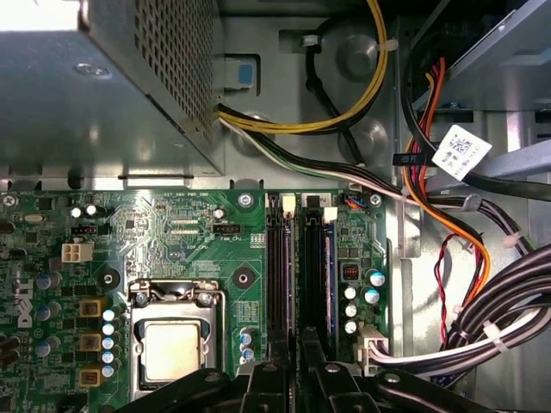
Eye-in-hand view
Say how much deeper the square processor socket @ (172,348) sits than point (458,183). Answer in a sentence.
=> Behind point (458,183), at a greater camera distance, sits the square processor socket @ (172,348), by 3.5cm.
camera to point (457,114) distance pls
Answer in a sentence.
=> Seen from the camera, point (457,114) lies at a depth of 19.9cm.
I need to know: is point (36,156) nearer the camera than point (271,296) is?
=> Yes
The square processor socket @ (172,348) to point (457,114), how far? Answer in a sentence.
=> The 3D distance between the square processor socket @ (172,348) and point (457,114) comes to 20.8cm.
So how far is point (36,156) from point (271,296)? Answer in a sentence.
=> The estimated distance from point (271,296) to point (36,156) is 12.7cm.
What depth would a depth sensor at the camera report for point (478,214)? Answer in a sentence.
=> Relative to the camera, point (478,214) sits at a depth of 20.5cm.
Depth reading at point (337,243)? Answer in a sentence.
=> The range from the camera to point (337,243) is 18.7cm.
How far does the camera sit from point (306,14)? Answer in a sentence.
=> The image puts point (306,14) at a depth of 20.5cm.
